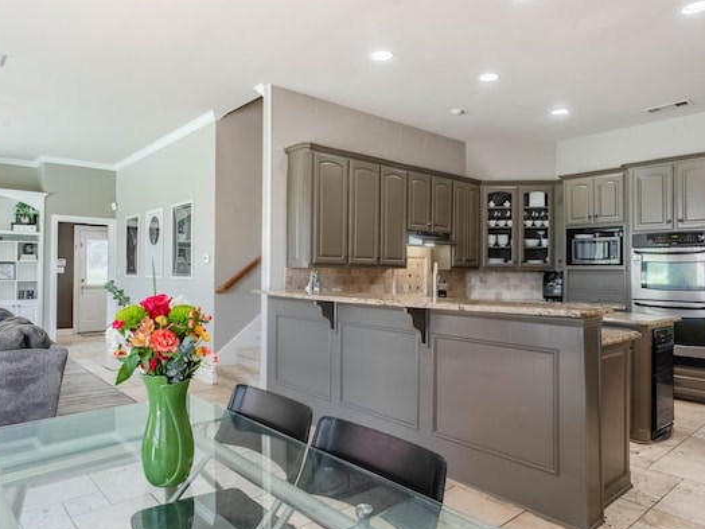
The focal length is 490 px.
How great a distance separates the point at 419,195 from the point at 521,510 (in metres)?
3.51

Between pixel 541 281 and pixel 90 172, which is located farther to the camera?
pixel 90 172

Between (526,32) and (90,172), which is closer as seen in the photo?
(526,32)

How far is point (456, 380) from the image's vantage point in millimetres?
2929

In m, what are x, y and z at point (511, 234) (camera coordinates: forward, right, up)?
(6.35, 2.03, 0.38)

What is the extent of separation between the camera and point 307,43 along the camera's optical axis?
11.9ft

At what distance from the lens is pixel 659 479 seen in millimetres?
3036

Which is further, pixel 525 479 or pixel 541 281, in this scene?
pixel 541 281

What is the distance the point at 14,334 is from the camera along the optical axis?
294 centimetres

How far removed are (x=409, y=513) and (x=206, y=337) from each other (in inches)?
29.5

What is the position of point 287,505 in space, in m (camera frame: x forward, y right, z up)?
(1.45, -0.20, -0.72)

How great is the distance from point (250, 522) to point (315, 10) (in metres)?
2.96

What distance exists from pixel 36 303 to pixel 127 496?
7.26 m

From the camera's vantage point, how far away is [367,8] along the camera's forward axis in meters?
3.13

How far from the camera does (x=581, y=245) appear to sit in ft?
19.0

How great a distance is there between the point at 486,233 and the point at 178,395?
5478 mm

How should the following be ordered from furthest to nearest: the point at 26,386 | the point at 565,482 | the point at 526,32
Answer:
the point at 526,32, the point at 26,386, the point at 565,482

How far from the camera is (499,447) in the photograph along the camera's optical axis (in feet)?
8.94

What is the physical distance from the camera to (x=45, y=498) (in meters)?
1.55

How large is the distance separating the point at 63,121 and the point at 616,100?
601cm

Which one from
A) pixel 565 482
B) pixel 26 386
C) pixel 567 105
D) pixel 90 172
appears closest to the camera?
pixel 565 482

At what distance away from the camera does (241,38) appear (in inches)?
139

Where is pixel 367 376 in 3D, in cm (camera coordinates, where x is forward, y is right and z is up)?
(350, 11, -80)
